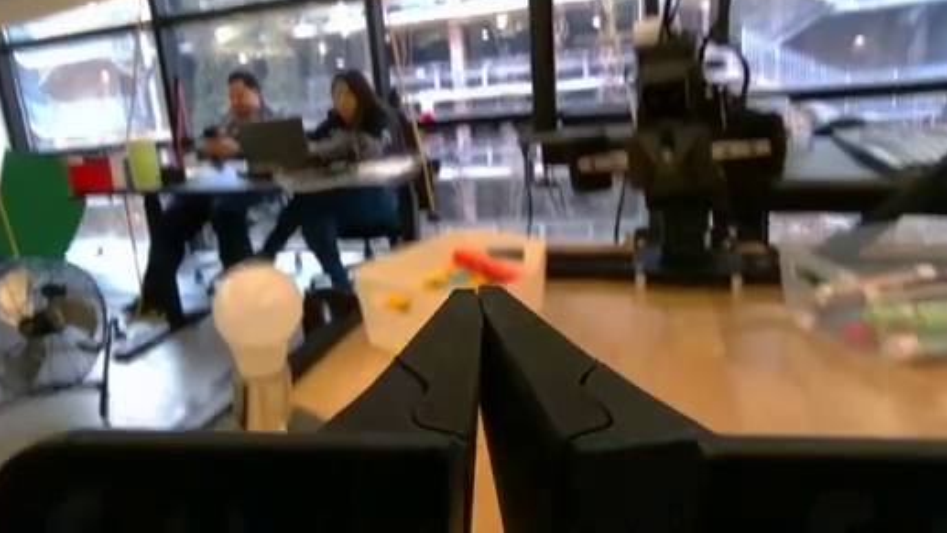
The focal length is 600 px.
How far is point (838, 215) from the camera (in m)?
0.856
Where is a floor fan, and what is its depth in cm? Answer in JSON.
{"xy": [39, 314], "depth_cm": 241.3}
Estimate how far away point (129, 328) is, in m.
3.015
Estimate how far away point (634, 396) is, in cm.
6.5
